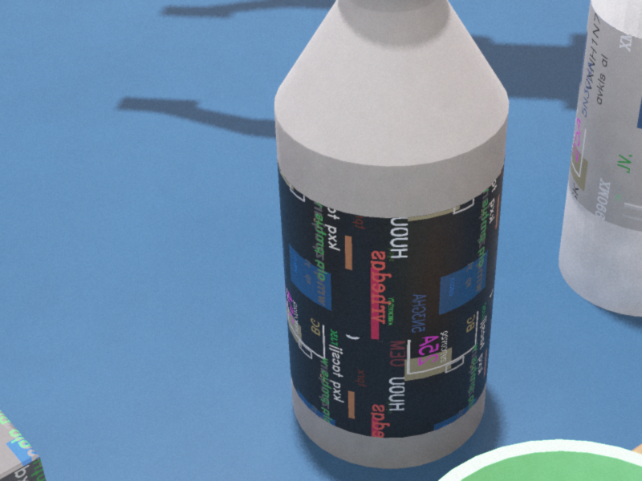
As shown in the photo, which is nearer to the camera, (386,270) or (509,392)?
(386,270)

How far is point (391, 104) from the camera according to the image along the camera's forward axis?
31.1 centimetres

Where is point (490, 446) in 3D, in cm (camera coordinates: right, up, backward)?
(5.7, -6.9, -39.4)

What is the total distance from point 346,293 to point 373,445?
0.064 metres

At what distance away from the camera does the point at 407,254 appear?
331 mm

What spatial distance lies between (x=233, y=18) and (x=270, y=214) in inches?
7.28

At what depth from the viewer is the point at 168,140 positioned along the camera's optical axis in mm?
549

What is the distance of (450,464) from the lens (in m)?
0.388

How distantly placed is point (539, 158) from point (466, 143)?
0.722ft

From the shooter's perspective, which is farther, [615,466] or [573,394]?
[573,394]

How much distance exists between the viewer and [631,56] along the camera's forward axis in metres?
0.383

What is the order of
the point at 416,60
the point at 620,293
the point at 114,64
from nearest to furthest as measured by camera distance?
the point at 416,60 < the point at 620,293 < the point at 114,64

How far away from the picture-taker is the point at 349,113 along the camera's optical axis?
1.029 ft

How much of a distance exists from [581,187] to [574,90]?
0.515 feet

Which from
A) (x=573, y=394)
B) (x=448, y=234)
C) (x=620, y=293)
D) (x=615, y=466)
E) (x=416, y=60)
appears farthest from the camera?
(x=620, y=293)

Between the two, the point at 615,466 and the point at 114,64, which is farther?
the point at 114,64

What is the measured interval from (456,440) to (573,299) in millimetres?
92

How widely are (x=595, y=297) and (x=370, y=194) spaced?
160mm

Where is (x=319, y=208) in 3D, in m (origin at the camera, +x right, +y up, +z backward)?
(0.000, 0.009, -0.330)

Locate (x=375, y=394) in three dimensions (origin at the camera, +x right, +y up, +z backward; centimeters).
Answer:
(1.7, -4.8, -36.6)

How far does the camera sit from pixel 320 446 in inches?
15.55

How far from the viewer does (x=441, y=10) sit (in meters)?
0.314

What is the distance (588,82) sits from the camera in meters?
0.407
